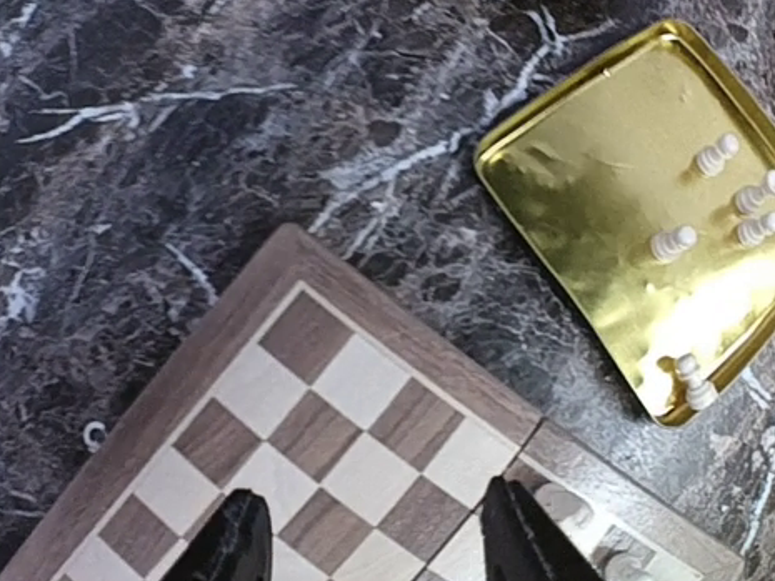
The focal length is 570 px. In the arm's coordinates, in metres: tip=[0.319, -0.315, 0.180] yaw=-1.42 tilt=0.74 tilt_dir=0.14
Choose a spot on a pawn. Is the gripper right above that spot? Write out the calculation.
Pawn: at (714, 157)
Going straight down, the gripper lands at: (374, 443)
Offset right in the picture ≈ 0.189 m
Offset up in the picture ≈ 0.131 m
Picture right, in the arm's axes = (cos(yaw), sin(yaw)) = (cos(-1.42), sin(-1.42)) = (0.150, -0.989)
Picture up, in the arm's axes = (-sin(yaw), cos(yaw)) = (0.989, 0.150)
Move = offset right × picture right + offset up × picture up = 0.189 × (0.150, -0.989) + 0.131 × (0.989, 0.150) = (0.158, -0.167) m
New position = tip + move = (0.319, -0.315) + (0.158, -0.167) = (0.477, -0.482) m
Length of the move = √(0.158² + (-0.167)²) = 0.230 m
Lined up (within 0.02 m)? 0.230 ≥ 0.02, so no
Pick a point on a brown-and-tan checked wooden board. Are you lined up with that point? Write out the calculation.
Brown-and-tan checked wooden board: at (309, 397)
Going straight down, the gripper lands at: (374, 443)
Offset right in the picture ≈ -0.027 m
Offset up in the picture ≈ 0.020 m
Picture right, in the arm's axes = (cos(yaw), sin(yaw)) = (cos(-1.42), sin(-1.42)) = (0.150, -0.989)
Picture up, in the arm's axes = (-sin(yaw), cos(yaw)) = (0.989, 0.150)
Move = offset right × picture right + offset up × picture up = -0.027 × (0.150, -0.989) + 0.020 × (0.989, 0.150) = (0.016, 0.030) m
New position = tip + move = (0.319, -0.315) + (0.016, 0.030) = (0.335, -0.285) m
Length of the move = √(0.016² + 0.030²) = 0.034 m
Lined up (within 0.02 m)? 0.034 ≥ 0.02, so no
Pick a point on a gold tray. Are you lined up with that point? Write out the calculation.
Gold tray: at (590, 172)
Going straight down, the gripper lands at: (374, 443)
Offset right in the picture ≈ 0.115 m
Offset up in the picture ≈ 0.126 m
Picture right, in the arm's axes = (cos(yaw), sin(yaw)) = (cos(-1.42), sin(-1.42)) = (0.150, -0.989)
Picture up, in the arm's axes = (-sin(yaw), cos(yaw)) = (0.989, 0.150)
Move = offset right × picture right + offset up × picture up = 0.115 × (0.150, -0.989) + 0.126 × (0.989, 0.150) = (0.142, -0.095) m
New position = tip + move = (0.319, -0.315) + (0.142, -0.095) = (0.461, -0.410) m
Length of the move = √(0.142² + (-0.095)²) = 0.171 m
Lined up (within 0.02 m)? 0.171 ≥ 0.02, so no
